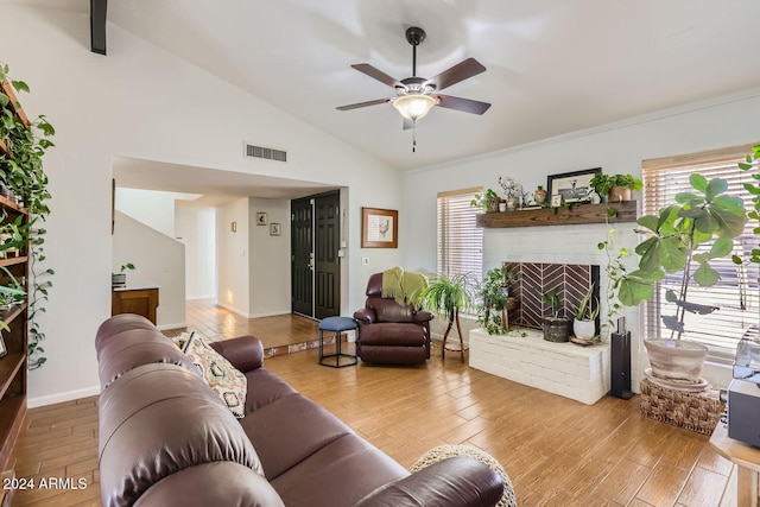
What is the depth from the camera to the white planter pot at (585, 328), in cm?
328.9
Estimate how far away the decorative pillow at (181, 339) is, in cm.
201.4
